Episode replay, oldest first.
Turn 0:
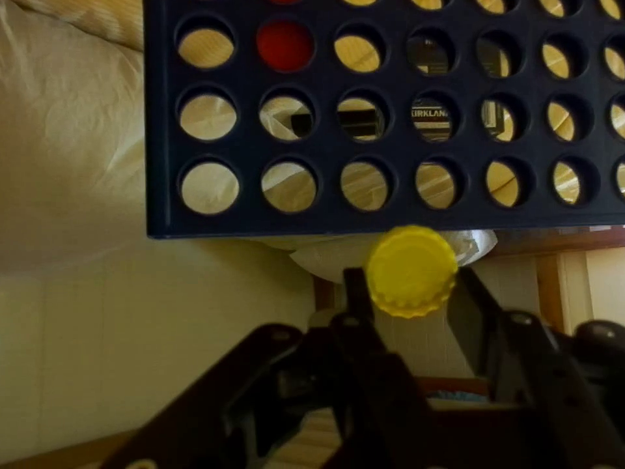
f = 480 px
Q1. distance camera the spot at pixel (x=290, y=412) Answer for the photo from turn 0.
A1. 11.9 cm

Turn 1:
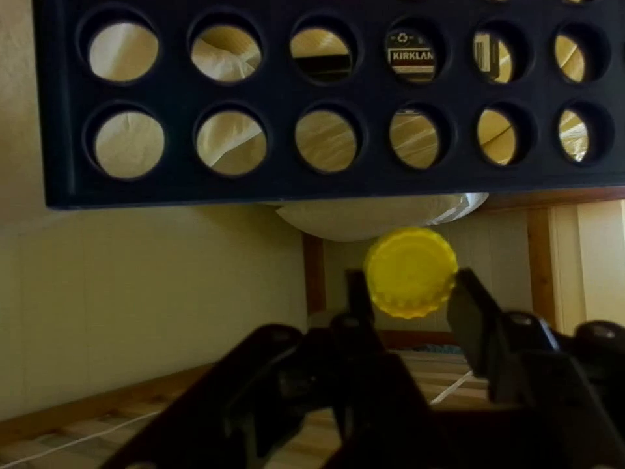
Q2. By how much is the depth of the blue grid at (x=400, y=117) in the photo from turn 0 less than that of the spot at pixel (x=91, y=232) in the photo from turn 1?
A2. 128.5 cm

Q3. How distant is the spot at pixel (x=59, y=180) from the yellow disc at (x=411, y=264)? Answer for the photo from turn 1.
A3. 11.8 cm

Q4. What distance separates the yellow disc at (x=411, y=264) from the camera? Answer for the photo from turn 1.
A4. 16.2 cm

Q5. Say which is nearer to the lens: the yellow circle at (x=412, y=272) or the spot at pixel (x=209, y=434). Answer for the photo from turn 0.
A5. the spot at pixel (x=209, y=434)

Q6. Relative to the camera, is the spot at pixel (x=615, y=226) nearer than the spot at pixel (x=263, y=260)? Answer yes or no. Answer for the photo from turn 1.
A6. yes

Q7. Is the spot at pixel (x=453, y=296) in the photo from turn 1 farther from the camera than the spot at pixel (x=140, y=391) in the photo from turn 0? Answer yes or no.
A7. no

